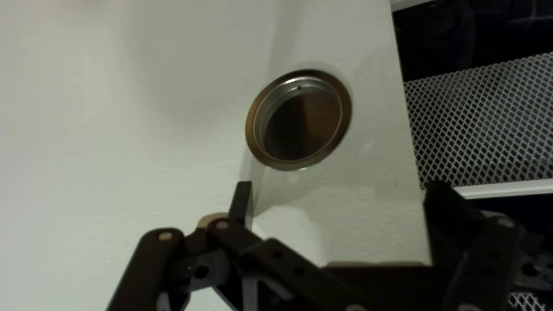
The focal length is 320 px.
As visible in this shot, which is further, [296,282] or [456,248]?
[456,248]

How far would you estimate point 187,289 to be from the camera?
4.48 inches

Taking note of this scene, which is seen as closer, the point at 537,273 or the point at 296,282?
the point at 296,282

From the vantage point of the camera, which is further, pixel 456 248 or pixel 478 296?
pixel 456 248

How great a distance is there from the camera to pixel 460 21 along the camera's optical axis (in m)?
0.364

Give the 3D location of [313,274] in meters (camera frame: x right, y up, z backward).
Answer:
(0.009, -0.031, -0.082)

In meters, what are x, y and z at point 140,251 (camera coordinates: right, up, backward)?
(-0.043, -0.030, -0.100)

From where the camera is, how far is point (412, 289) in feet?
0.282

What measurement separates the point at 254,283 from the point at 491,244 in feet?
0.236

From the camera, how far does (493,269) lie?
0.084m

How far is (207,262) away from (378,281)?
0.194 ft

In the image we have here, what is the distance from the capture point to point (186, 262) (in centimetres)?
11.0

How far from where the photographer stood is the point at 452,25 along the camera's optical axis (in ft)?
1.210

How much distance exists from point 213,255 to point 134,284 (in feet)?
0.101

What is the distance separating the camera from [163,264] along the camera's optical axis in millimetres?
93

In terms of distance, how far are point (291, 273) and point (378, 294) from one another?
2.4cm

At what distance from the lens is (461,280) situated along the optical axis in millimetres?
78

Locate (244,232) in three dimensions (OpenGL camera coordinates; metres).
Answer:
(-0.012, -0.026, -0.110)

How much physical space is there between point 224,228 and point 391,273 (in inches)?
2.23

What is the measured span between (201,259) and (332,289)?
5.5cm

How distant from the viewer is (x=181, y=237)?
0.352ft
